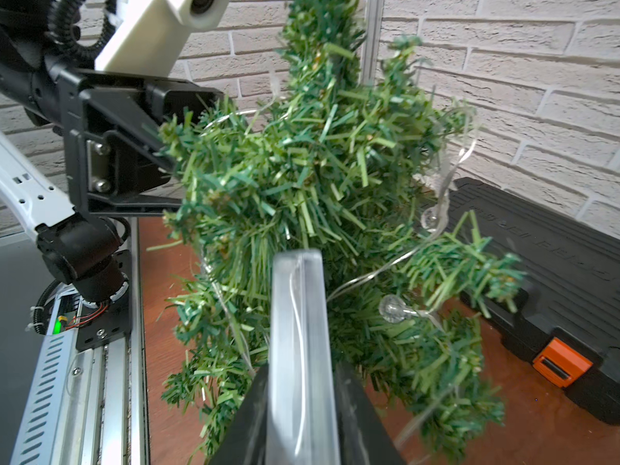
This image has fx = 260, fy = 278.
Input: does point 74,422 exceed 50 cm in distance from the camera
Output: Nope
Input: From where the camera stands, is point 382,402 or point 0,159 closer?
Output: Point 382,402
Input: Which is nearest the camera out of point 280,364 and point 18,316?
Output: Point 280,364
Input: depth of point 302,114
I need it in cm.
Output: Roughly 10.9 cm
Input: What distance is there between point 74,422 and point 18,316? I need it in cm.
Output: Roughly 24.6 cm
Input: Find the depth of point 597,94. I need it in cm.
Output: Roughly 41.3 cm
